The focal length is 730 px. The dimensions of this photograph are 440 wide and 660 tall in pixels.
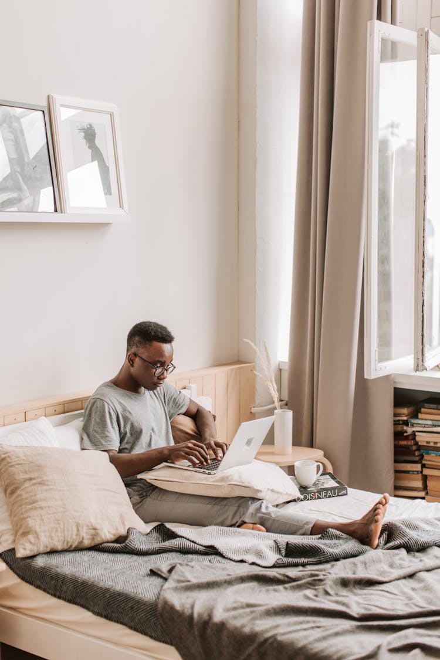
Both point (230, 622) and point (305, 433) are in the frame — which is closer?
point (230, 622)

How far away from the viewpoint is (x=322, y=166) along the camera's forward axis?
11.0 ft

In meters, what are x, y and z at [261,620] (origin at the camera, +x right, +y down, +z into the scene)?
(0.09, 0.66, 1.66)

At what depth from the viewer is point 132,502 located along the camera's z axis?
2.49m

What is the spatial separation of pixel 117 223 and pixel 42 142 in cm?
48

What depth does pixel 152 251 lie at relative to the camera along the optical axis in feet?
10.3

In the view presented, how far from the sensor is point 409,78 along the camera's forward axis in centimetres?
288

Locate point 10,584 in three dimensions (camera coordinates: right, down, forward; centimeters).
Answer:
(-58, 71, 204)

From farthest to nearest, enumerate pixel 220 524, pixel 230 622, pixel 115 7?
pixel 115 7 > pixel 220 524 > pixel 230 622

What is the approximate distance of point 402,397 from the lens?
3539 millimetres

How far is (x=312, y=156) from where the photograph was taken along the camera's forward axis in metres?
3.46

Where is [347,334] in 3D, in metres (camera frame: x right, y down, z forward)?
(0.57, 0.02, 3.29)

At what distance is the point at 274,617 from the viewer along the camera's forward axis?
5.51ft

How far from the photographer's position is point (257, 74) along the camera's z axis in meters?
3.50

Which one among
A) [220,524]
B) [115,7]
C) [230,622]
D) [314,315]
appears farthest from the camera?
[314,315]

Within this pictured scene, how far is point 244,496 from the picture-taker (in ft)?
7.93

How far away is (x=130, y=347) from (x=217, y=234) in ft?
3.31

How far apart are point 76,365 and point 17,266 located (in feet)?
1.51

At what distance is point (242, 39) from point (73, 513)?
8.08ft

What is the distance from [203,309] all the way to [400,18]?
1703 millimetres

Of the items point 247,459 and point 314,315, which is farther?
point 314,315

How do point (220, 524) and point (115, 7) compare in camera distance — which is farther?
point (115, 7)

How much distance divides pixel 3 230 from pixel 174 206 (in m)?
0.93
